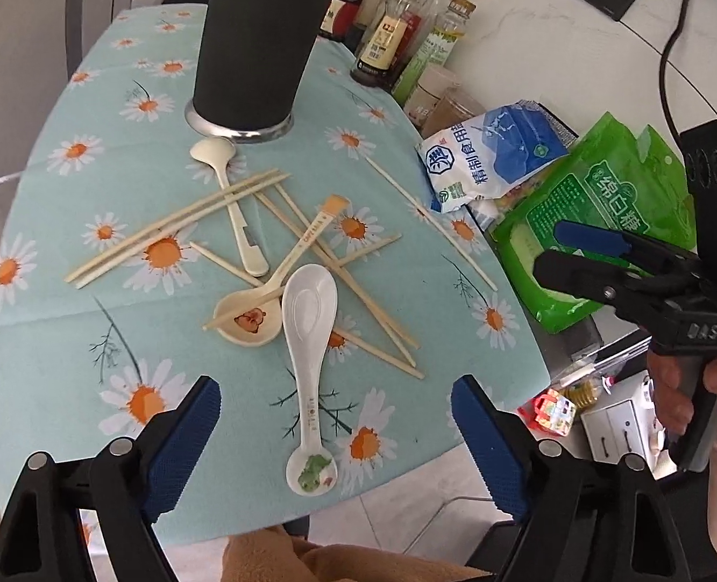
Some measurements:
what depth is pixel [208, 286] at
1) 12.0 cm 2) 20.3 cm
2
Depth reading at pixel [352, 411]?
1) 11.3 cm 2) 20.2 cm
2
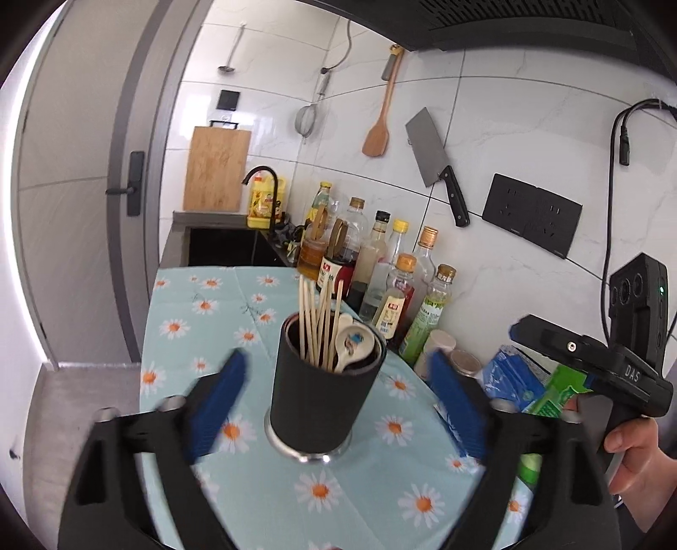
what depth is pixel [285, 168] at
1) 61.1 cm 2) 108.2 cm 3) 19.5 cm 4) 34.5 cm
2
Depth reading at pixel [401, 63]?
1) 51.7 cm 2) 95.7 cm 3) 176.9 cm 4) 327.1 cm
1
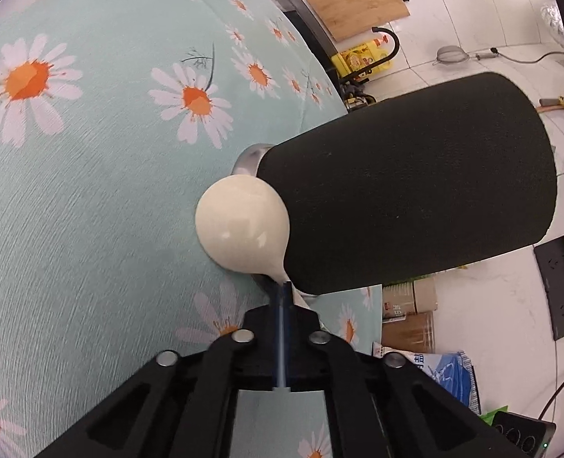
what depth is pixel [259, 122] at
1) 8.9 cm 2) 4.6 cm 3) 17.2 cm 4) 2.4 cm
3
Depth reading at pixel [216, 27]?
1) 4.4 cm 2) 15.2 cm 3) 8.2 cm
2
